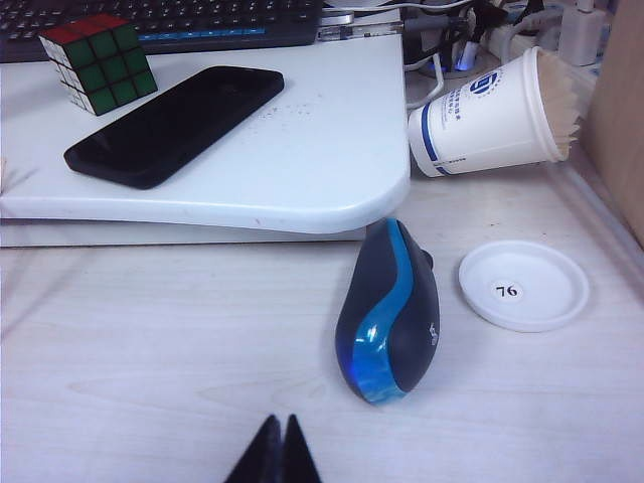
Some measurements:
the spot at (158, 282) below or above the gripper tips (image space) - above
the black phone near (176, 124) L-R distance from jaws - left: 4 inches
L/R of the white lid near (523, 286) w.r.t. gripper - right
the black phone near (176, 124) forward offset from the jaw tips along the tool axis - 10 inches
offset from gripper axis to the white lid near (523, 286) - right: 5 inches; down: 3 inches
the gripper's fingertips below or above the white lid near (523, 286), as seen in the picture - below
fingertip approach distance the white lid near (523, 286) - 6 inches
